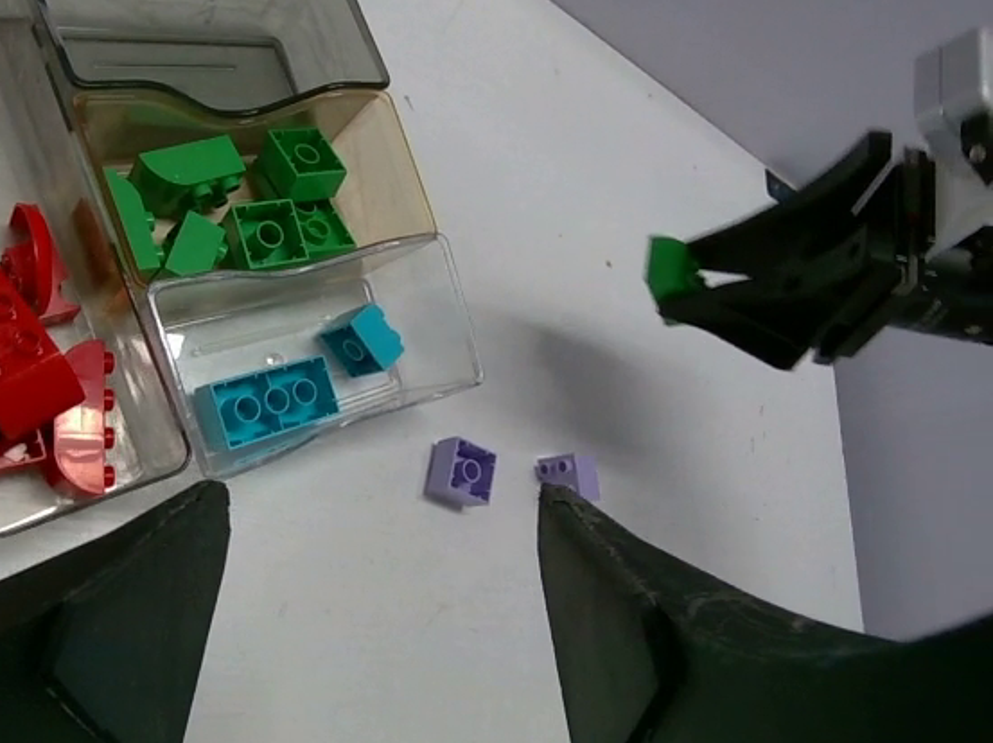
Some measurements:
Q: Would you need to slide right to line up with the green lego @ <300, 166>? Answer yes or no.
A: no
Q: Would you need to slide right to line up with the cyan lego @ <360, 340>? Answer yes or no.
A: no
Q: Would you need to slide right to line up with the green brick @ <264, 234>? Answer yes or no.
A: no
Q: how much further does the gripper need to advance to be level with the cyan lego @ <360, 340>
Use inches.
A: 7.2 inches
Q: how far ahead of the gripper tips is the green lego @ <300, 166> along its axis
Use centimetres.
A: 24.1 centimetres
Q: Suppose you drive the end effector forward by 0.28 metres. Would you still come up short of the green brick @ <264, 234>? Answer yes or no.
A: no
